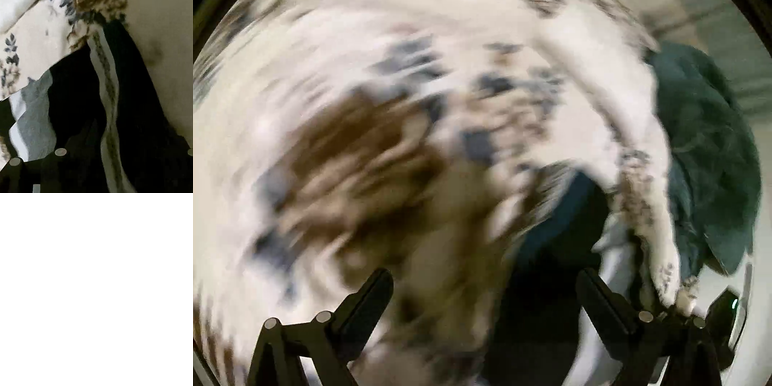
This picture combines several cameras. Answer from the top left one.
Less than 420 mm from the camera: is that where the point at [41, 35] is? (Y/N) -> Y.
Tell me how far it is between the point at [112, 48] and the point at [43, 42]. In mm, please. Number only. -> 170
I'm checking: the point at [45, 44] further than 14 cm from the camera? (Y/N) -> Y.
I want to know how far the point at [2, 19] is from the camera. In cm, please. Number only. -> 34.8
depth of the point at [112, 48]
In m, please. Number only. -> 0.165
